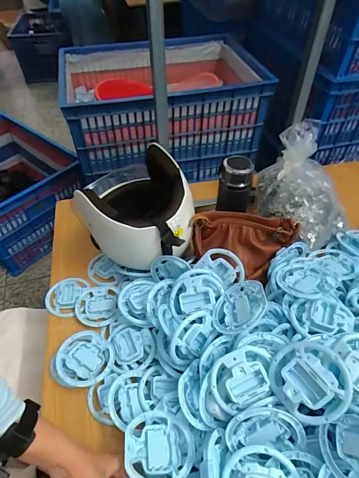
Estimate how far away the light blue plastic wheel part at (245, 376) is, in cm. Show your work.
Edge pixels: (238, 347), (238, 413)
True size ≈ 9.8 cm
Size in pixels = 413 − 347 = 66 px
Focal length ≈ 310 px
Depth = focal length × true size ÷ size in pixels = 310 × 9.8 ÷ 66 = 46.0 cm
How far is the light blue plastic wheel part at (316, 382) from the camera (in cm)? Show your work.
Edge pixels: (311, 341), (311, 425)
True size ≈ 11.5 cm
Size in pixels = 425 − 341 = 84 px
Depth = focal length × true size ÷ size in pixels = 310 × 11.5 ÷ 84 = 42.4 cm
